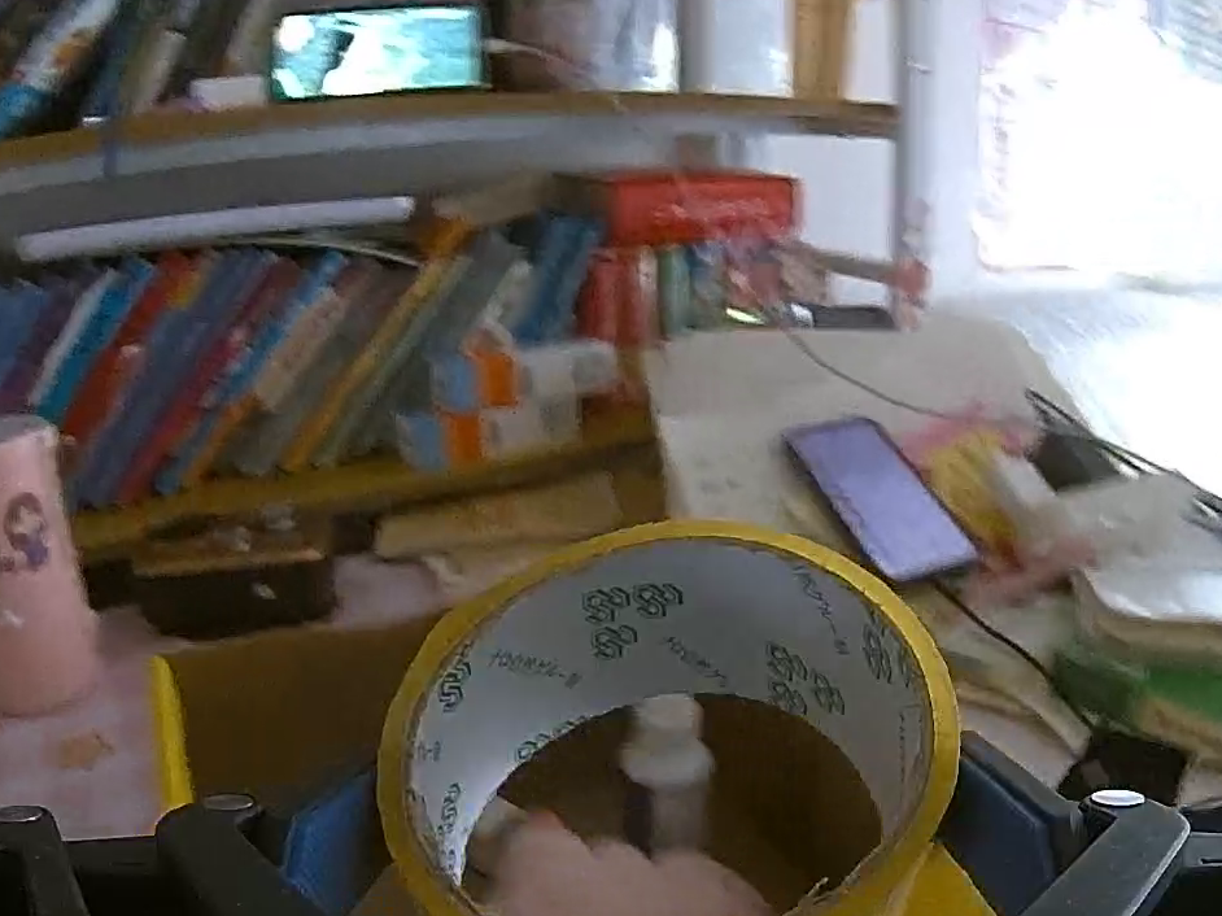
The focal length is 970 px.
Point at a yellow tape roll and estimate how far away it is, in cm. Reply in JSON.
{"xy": [670, 606], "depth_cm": 16.4}
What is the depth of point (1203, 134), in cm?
162.3
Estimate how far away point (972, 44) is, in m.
1.26
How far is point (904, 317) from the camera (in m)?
0.91
